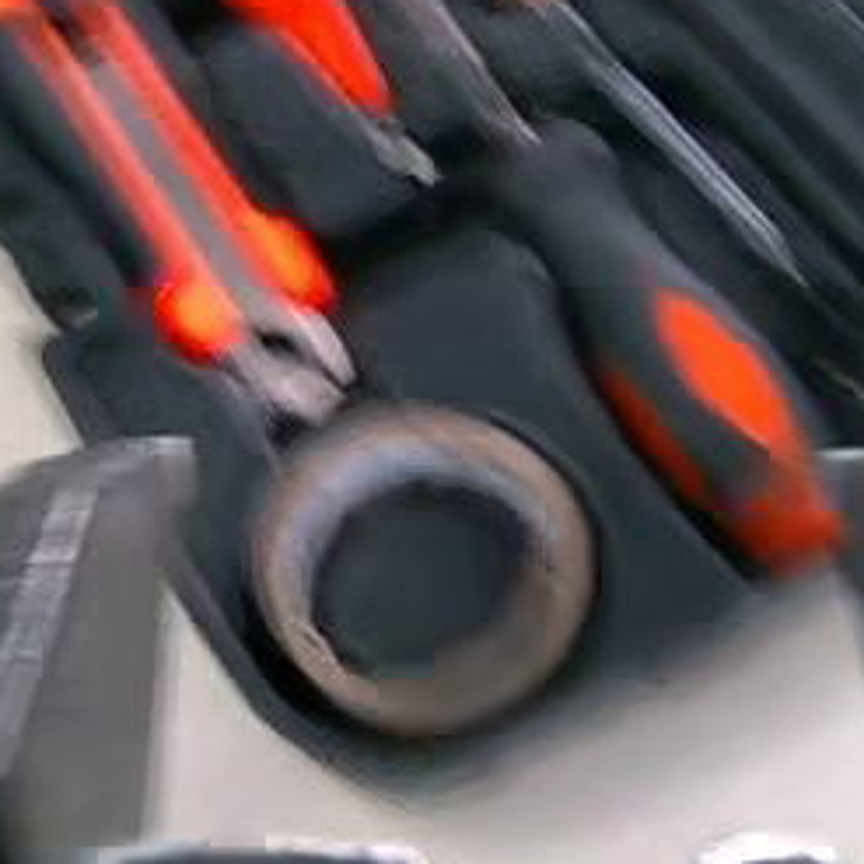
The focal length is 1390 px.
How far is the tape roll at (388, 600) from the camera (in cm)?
22.0
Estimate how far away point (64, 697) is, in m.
0.075
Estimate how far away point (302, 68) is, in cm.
27.1
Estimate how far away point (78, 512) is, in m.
0.083
